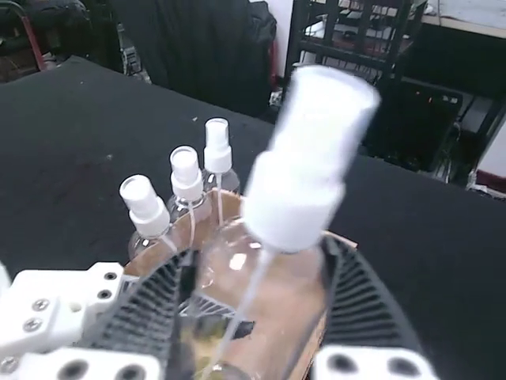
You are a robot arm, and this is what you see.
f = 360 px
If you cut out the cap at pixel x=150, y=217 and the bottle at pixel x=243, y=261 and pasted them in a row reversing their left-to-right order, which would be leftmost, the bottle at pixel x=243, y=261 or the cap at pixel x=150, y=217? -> The bottle.
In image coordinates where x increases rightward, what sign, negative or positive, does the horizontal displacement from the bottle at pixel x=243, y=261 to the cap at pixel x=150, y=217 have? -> Negative.
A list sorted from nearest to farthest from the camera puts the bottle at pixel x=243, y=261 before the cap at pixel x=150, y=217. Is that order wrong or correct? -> Correct.
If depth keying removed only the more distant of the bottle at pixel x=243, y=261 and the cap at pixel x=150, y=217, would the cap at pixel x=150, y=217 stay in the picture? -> No.
